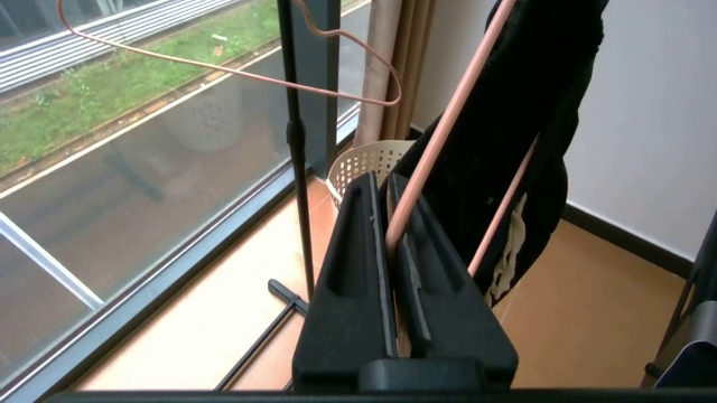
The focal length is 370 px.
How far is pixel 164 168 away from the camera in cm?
109.9

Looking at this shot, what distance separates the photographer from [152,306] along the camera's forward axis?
117.3 cm

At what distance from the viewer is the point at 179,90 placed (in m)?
1.015

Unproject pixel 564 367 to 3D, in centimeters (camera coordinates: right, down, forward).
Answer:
(67.5, 54.7, 117.8)

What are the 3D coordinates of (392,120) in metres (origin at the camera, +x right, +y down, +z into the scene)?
(0.144, -0.328, 1.485)

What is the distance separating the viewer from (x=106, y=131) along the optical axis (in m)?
0.899

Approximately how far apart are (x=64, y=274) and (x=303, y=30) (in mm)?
992

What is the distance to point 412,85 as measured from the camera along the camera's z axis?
142.8 centimetres

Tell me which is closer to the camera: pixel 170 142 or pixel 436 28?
pixel 170 142

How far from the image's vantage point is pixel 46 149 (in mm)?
805

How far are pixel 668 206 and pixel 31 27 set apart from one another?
1.865 m

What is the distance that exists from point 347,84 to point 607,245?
1304 millimetres

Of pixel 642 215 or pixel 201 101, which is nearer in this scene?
pixel 201 101

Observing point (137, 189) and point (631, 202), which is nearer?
point (137, 189)

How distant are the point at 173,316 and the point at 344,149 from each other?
99.6cm

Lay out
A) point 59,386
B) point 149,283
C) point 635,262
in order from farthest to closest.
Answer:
point 635,262
point 149,283
point 59,386

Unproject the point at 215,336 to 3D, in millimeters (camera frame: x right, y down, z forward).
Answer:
(-452, 433, 1152)

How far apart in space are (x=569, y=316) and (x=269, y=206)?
1202mm

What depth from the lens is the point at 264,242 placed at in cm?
140.2

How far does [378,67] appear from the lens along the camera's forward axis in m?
1.289

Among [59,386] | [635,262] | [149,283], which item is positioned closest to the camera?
[59,386]

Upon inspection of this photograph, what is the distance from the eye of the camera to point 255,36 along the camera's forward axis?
3.735 ft

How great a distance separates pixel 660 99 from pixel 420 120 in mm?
887
